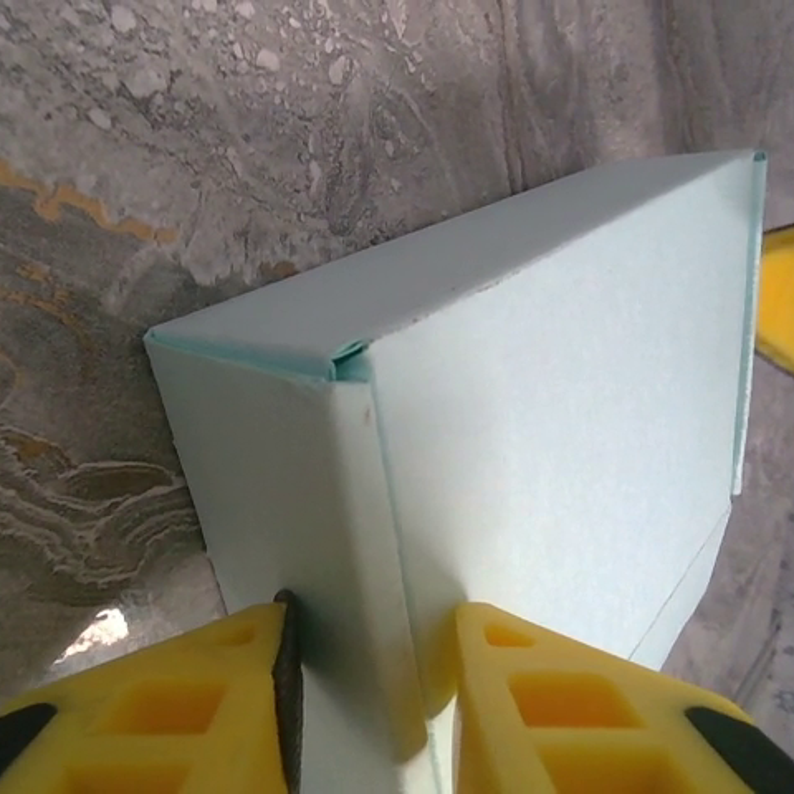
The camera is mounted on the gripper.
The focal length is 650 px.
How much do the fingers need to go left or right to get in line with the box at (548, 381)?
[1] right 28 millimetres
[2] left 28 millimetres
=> [1] right 28 millimetres
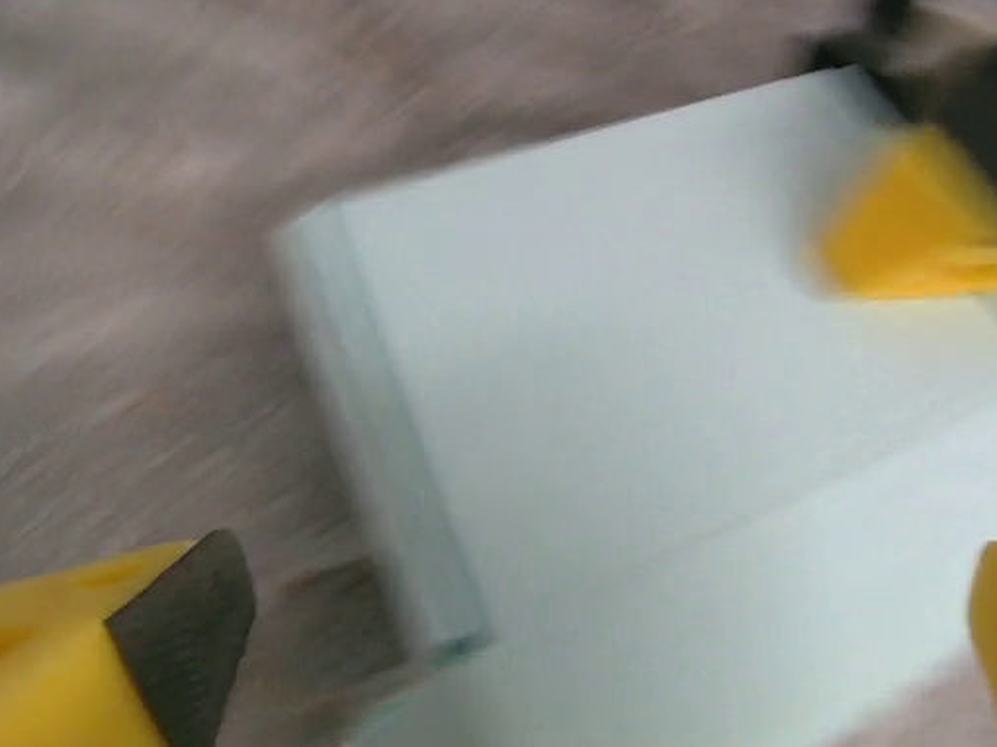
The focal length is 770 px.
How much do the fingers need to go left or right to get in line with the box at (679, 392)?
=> Right 17 millimetres.
